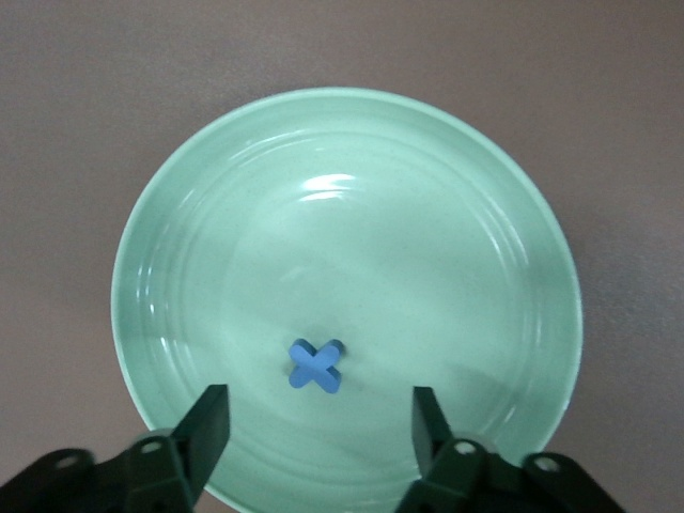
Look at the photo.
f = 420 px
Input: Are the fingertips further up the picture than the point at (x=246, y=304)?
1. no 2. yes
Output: 1
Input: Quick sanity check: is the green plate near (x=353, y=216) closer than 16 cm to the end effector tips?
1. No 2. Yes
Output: 2
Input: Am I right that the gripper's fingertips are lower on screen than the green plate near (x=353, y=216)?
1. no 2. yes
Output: 2
